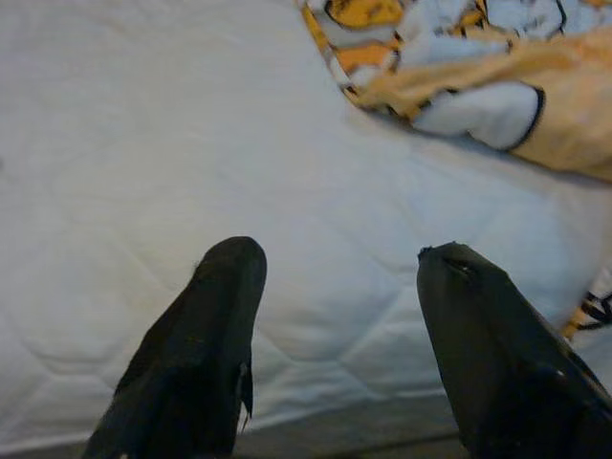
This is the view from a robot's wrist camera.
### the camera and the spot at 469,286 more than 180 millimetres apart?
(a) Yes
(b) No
(b)

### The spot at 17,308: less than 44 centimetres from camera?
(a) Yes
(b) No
(a)

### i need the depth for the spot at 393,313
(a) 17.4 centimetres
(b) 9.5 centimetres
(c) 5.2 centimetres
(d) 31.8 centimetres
(d)

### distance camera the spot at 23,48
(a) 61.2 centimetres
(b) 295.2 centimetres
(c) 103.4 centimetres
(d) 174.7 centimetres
(a)

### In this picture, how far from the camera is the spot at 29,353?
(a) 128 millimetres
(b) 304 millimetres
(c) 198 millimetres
(b)

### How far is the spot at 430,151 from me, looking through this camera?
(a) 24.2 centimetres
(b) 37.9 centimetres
(b)

